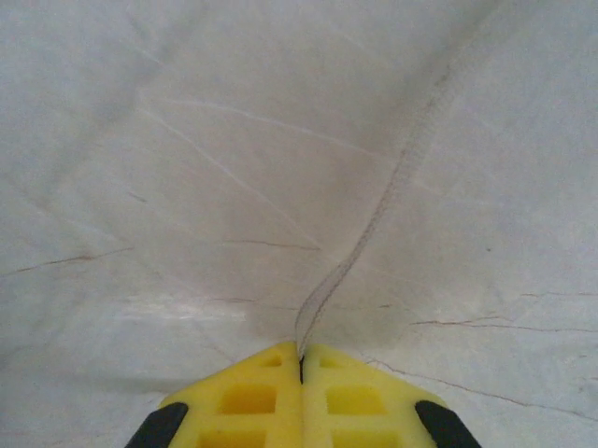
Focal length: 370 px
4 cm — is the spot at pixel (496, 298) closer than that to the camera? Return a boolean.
false

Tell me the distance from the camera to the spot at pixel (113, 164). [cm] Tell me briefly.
8.8 cm.

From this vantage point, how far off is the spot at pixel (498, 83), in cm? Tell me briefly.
Estimated at 7.7 cm.

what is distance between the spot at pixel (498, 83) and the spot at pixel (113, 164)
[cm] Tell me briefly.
Estimated: 8.9 cm.

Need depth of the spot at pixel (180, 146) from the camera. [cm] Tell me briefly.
The spot at pixel (180, 146) sits about 8.6 cm away.

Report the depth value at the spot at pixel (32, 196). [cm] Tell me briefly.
Close to 9.2 cm.

